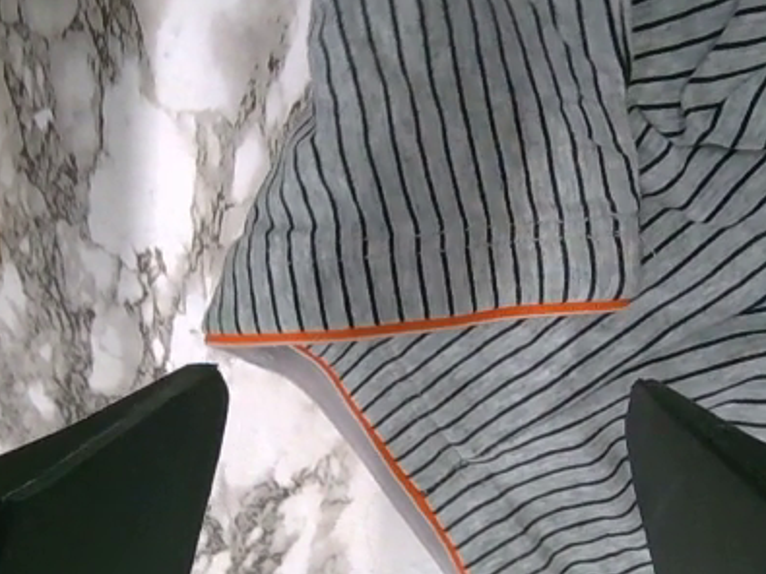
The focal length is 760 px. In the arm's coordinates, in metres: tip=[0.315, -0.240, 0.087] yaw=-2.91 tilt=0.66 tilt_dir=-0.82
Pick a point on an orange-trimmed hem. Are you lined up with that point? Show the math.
Orange-trimmed hem: at (295, 338)
Where the gripper would land if lowered vertically: (505, 302)
Error right in the image: about -0.061 m
Error up in the image: about -0.014 m
Image right, in the arm's axes = (cos(yaw), sin(yaw)) = (cos(-2.91), sin(-2.91)) = (-0.973, -0.230)
Image up, in the arm's axes = (-sin(yaw), cos(yaw)) = (0.230, -0.973)
Move = error right * image right + error up * image up = -0.061 * (-0.973, -0.230) + (-0.014) * (0.230, -0.973) = (0.056, 0.028) m
New position = tip + move = (0.315, -0.240) + (0.056, 0.028) = (0.371, -0.212) m
Length of the move = sqrt(0.056^2 + 0.028^2) = 0.063 m
Lined up (within 0.02 m)? 0.063 >= 0.02, so no
